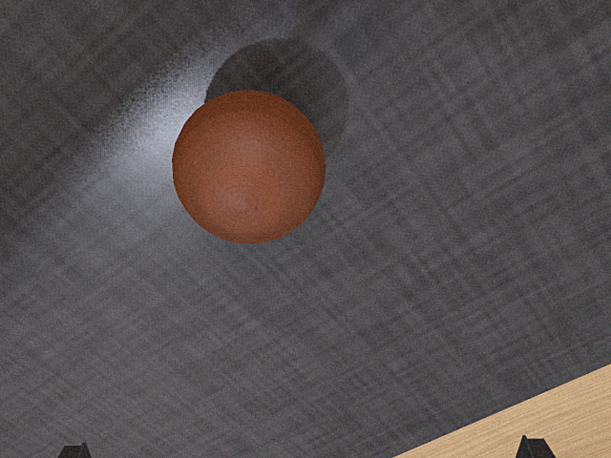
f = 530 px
How far apart are the point at x=133, y=167 and the ball located at x=248, y=166 in real space, point to point in inches? About 3.2in.
Range to the ball located at x=248, y=166 in inches? About 6.7in.
I want the depth gap: how far behind the point at x=119, y=58 is the point at x=284, y=344 in inches? About 3.2in.
I need to know which of the point at x=286, y=45 and the point at x=59, y=200 is farther from the camera. The point at x=59, y=200.
